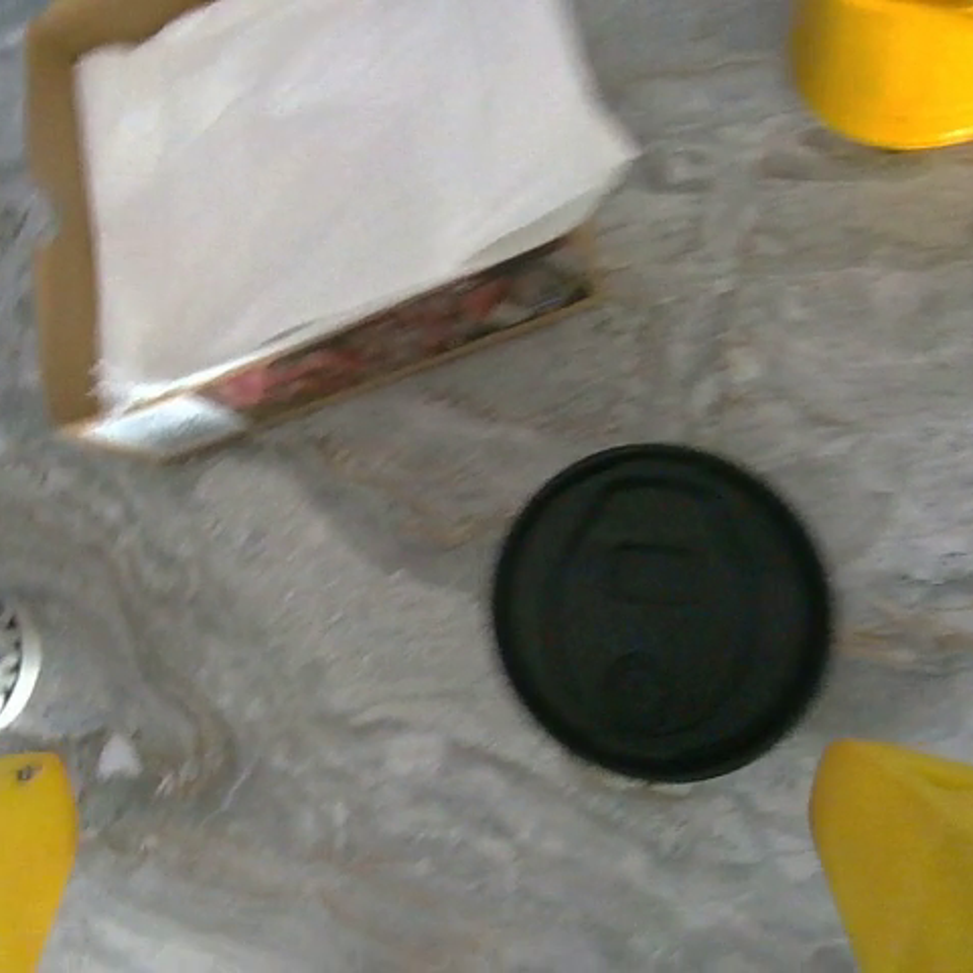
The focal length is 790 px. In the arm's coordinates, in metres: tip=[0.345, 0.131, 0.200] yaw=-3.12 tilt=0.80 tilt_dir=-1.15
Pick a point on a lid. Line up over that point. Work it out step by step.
Lid: at (661, 609)
Where the gripper would land: (614, 747)
Offset right in the picture: about 0.015 m
Offset up in the picture: about 0.033 m
Picture right, in the arm's axes = (cos(yaw), sin(yaw)) = (cos(-3.12), sin(-3.12)) = (-1.000, -0.022)
Picture up, in the arm's axes = (-sin(yaw), cos(yaw)) = (0.022, -1.000)
Move = offset right * picture right + offset up * picture up = 0.015 * (-1.000, -0.022) + 0.033 * (0.022, -1.000) = (-0.014, -0.033) m
New position = tip + move = (0.345, 0.131) + (-0.014, -0.033) = (0.331, 0.098) m
Length of the move = sqrt((-0.014)^2 + (-0.033)^2) = 0.036 m
Already lined up (within 0.02 m)? 0.036 >= 0.02, so no
